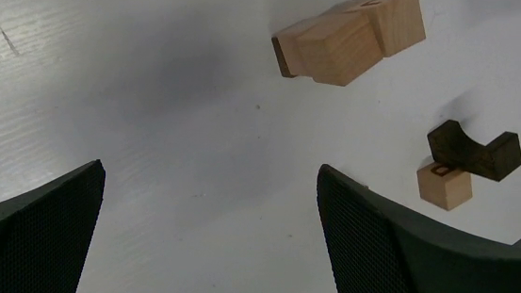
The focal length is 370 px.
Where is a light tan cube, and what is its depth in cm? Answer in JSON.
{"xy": [445, 187], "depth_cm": 30.9}
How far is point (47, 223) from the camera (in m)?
0.102
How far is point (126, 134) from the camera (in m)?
0.238
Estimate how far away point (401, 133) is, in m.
0.319
